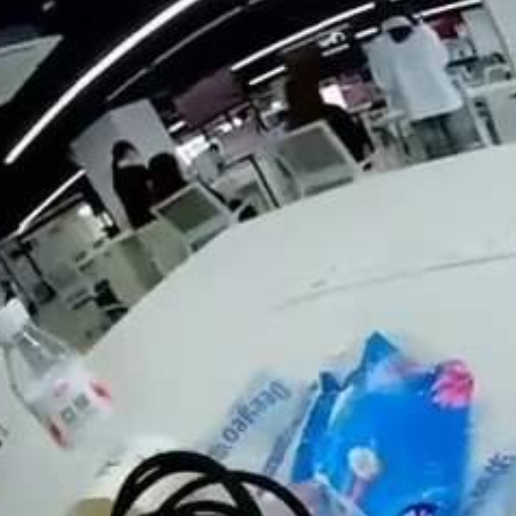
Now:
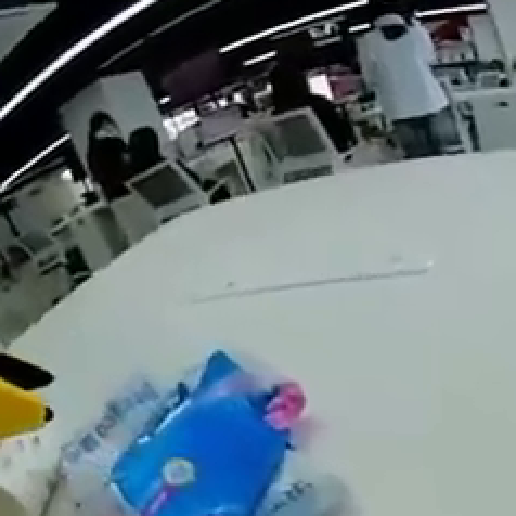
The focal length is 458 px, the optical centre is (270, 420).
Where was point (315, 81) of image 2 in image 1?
[327, 91]
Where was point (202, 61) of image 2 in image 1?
[214, 82]
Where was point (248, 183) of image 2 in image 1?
[271, 200]
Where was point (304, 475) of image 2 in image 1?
[499, 450]
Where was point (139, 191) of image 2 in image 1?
[166, 217]
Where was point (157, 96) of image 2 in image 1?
[168, 123]
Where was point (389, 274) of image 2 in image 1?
[490, 257]
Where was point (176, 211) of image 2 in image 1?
[205, 233]
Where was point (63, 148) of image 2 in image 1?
[79, 184]
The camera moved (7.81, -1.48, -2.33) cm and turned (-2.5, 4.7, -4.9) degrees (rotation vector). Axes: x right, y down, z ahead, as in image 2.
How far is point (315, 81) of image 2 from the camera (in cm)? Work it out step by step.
Same point in image 1: (327, 91)
Lens distortion: too large to triangulate
Depth by eye ≈ 251.3 cm
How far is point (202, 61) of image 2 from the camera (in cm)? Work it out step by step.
Same point in image 1: (214, 82)
Lens distortion: too large to triangulate
Depth by eye ≈ 259.0 cm
